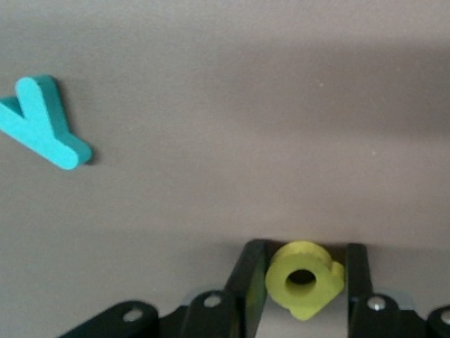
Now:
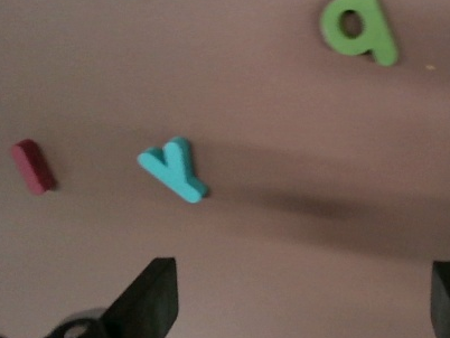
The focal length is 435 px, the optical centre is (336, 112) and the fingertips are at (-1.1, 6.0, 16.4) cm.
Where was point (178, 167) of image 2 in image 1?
[40, 116]
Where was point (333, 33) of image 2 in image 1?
out of view
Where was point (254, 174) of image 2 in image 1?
[155, 117]
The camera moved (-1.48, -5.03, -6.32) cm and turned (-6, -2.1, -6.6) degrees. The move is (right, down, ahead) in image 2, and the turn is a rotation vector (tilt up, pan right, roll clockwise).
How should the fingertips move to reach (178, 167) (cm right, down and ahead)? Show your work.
Match in image 1: (40, 116)
Lens distortion: small
With the camera's turn undone = (40, 116) rotated by (6, 2.1, 6.6) degrees = (64, 38)
Parallax in y = 38 - 167 = -129 px
Pixels from centre = 38 - 112 = -74 px
Depth = (focal length × move down - pixels from centre × move ahead) / parallax = (435 × (-5.03) - (-74) × (-6.32)) / (-129) = (-2188.05 - 467.68) / (-129) = -2655.73 / (-129) = 20.6 cm
Right of the camera = (x - centre x) × depth / focal length = (178 - 336) × 20.6 / 435 = -7.5 cm
Down from the camera = (y - centre y) × depth / focal length = (167 - 112) × 20.6 / 435 = 2.6 cm
From the fingertips = (right, down, depth) - fingertips = (-7.5, 2.6, 20.6) - (-1.1, 6.0, 16.4) = (-6.4, -3.4, 4.2) cm
Would the fingertips close on that exact spot? no
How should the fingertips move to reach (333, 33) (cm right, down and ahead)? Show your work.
Match in image 1: out of view, so can't triangulate
Depth by eye ≈ 17.4 cm
Right of the camera = (x - centre x) × depth / focal length = (333 - 336) × 17.4 / 435 = -0.1 cm
Down from the camera = (y - centre y) × depth / focal length = (33 - 112) × 17.4 / 435 = -3.2 cm
From the fingertips = (right, down, depth) - fingertips = (-0.1, -3.2, 17.4) - (-1.1, 6.0, 16.4) = (1.0, -9.2, 1.0) cm
Would the fingertips close on that exact spot? no
